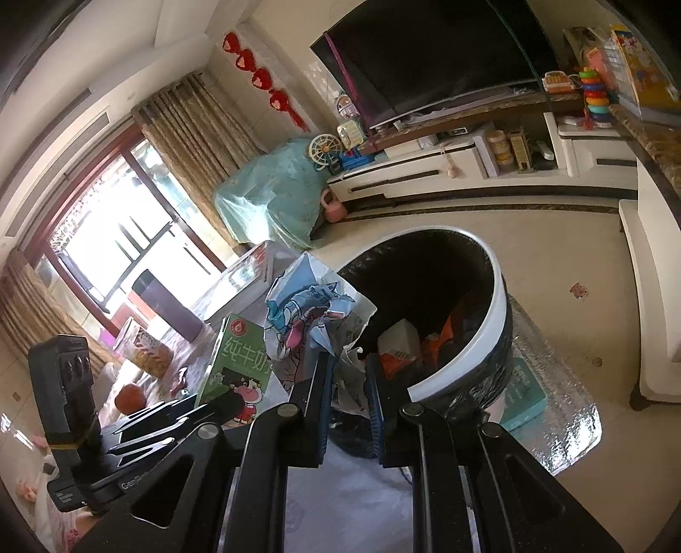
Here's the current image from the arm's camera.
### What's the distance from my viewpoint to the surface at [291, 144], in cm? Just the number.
179.6

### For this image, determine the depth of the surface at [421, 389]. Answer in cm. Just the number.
13.7

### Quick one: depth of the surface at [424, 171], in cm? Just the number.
120.5

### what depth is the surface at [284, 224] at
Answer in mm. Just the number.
1706

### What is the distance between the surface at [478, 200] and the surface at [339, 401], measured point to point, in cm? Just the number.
126.7

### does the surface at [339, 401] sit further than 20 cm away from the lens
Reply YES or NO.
NO.

